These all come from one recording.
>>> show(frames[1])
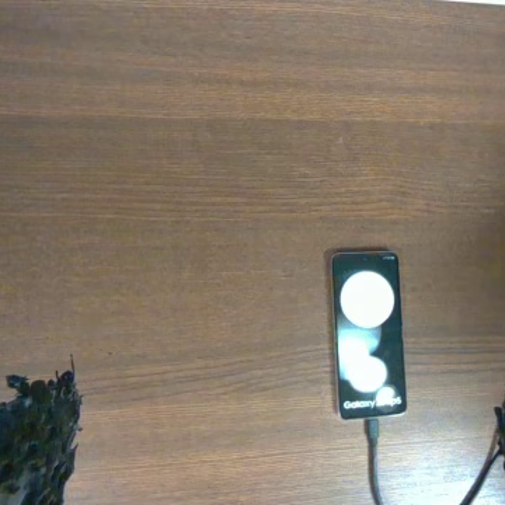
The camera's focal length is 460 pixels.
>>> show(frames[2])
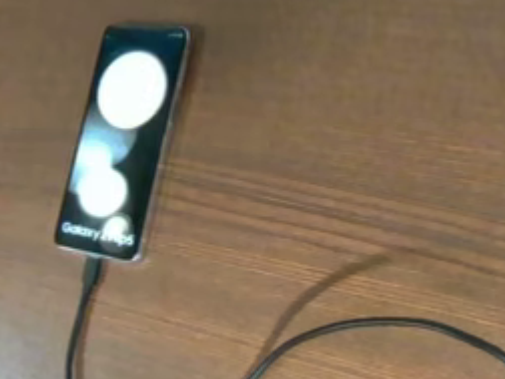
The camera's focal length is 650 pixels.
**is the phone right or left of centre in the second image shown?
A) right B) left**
B

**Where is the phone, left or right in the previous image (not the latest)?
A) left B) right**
B

